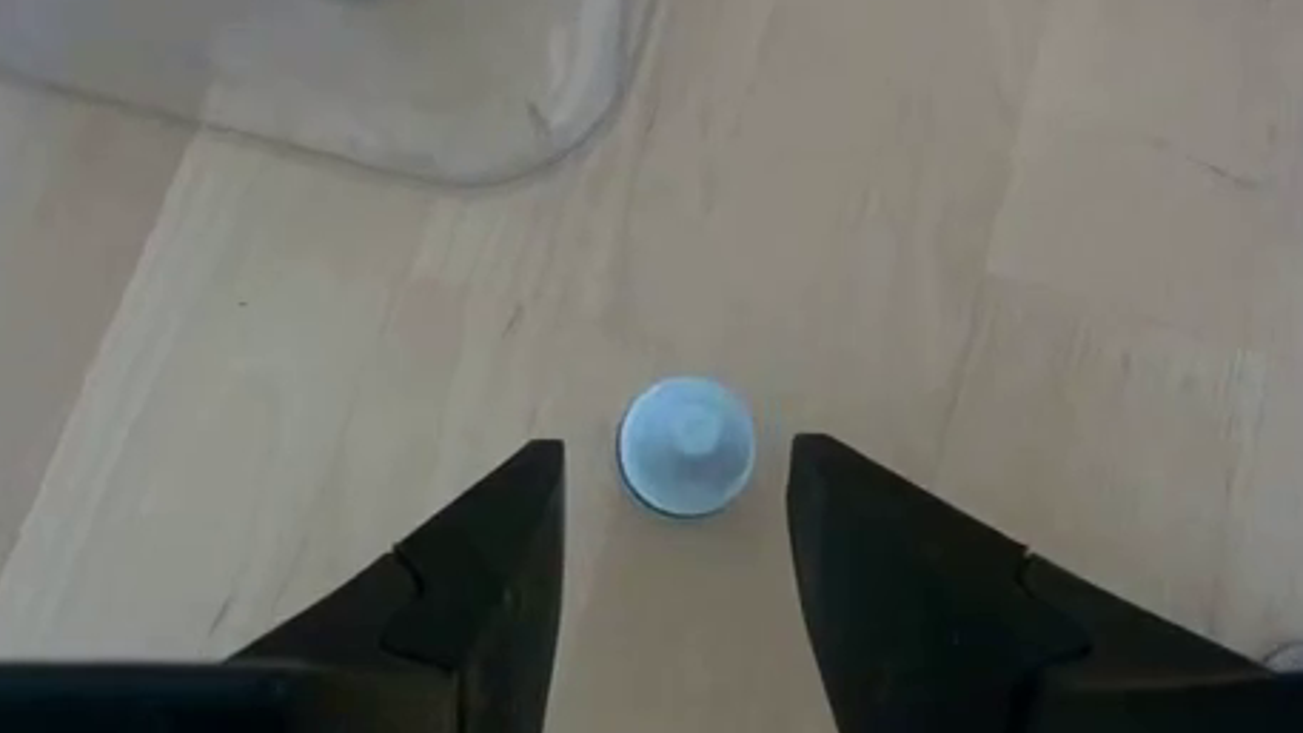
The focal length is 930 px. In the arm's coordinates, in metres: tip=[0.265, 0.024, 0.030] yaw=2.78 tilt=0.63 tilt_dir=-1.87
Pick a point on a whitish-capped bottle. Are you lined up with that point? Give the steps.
Whitish-capped bottle: at (685, 443)
Going straight down, the gripper lands at: (679, 509)
Gap right in the image ≈ 0.001 m
Gap up in the image ≈ 0.010 m
Image right, in the arm's axes = (cos(yaw), sin(yaw)) = (cos(2.78), sin(2.78)) = (-0.935, 0.354)
Image up, in the arm's axes = (-sin(yaw), cos(yaw)) = (-0.354, -0.935)
Move = gap right × image right + gap up × image up = 0.001 × (-0.935, 0.354) + 0.010 × (-0.354, -0.935) = (-0.004, -0.009) m
Target = tip + move = (0.265, 0.024) + (-0.004, -0.009) = (0.261, 0.015) m
Distance to move = √((-0.004)² + (-0.009)²) = 0.010 m
Lined up (within 0.02 m)? 0.010 < 0.02, so yes
